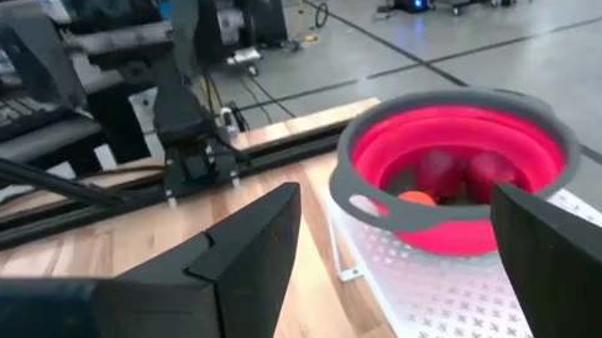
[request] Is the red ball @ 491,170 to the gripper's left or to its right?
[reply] Right!
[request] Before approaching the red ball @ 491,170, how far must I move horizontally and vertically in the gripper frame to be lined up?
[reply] It's 114 mm right and 113 mm down.
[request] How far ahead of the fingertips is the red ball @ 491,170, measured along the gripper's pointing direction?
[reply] Estimated 243 mm.
